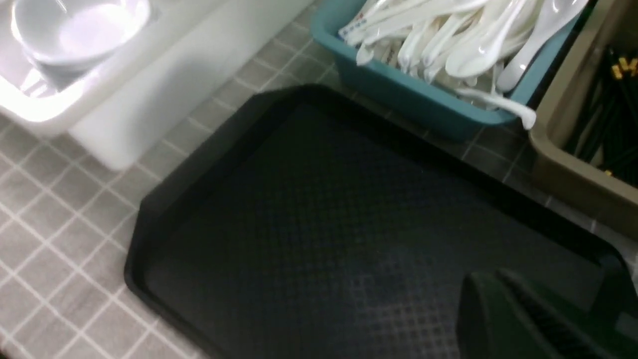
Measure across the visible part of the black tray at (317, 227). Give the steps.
Actual size ~ 41.9 cm
Opposite edges: (137, 222), (570, 222)
Size in the image = 570 - 137 = 433 px
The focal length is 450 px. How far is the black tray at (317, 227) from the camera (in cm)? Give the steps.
Depth = focal length * actual size / size in the image = 450 * 41.9 / 433 = 43.5 cm
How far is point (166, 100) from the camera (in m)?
0.47
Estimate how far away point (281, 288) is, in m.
0.42
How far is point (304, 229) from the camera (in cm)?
45.3
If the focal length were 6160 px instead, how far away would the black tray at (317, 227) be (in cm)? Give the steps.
Depth = focal length * actual size / size in the image = 6160 * 41.9 / 433 = 596.1 cm
